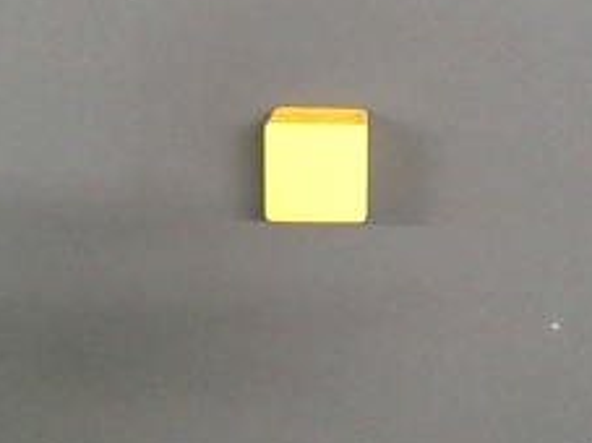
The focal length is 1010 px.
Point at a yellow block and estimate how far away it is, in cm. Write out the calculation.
Position in the image: (316, 144)
Opposite edges: (264, 165), (366, 165)
Size in pixels = 366 - 264 = 102 px
Actual size ≈ 4.9 cm
Depth = focal length · actual size / size in pixels = 1010 · 4.9 / 102 = 48.5 cm
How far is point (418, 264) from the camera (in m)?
0.558
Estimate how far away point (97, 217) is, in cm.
55.9
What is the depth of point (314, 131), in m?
0.491
